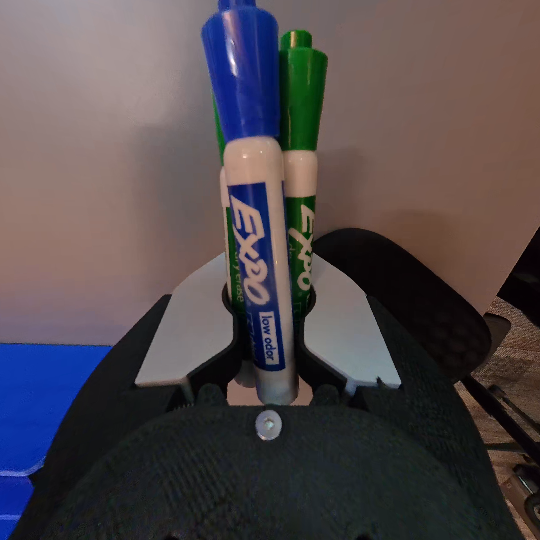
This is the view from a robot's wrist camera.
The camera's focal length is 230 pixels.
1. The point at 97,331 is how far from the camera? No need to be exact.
Around 0.20 m
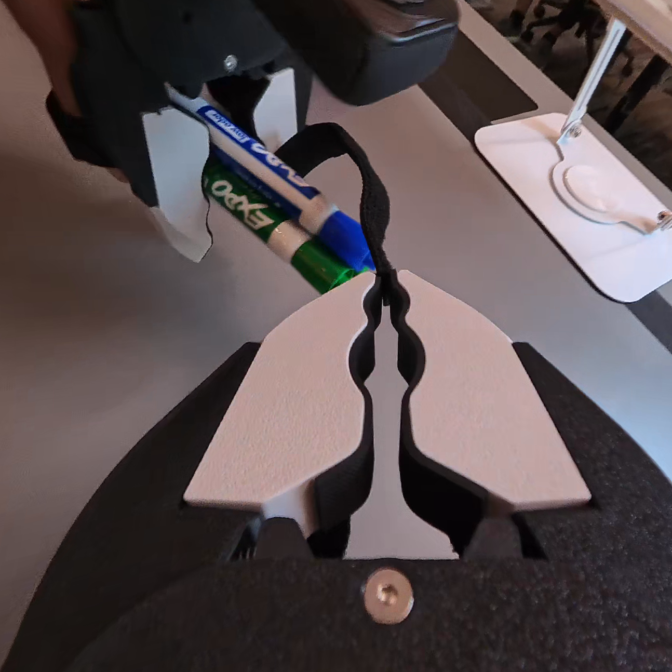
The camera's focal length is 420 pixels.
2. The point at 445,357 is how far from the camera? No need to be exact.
Around 0.09 m
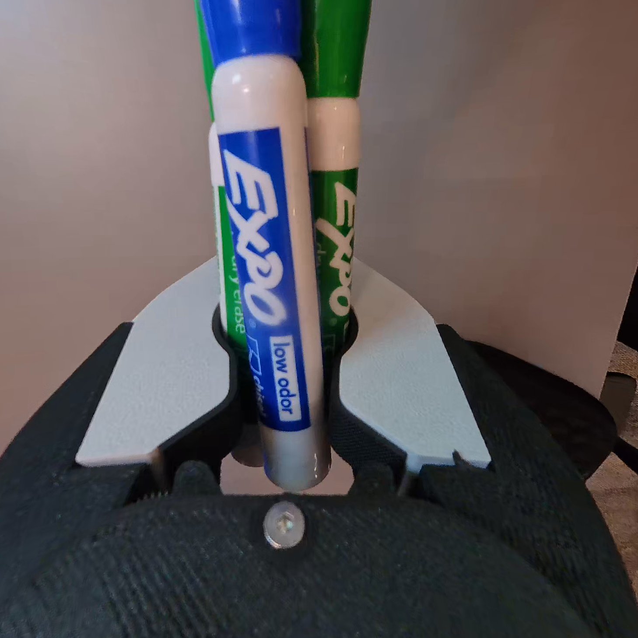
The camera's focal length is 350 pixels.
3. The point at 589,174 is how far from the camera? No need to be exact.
Around 0.23 m
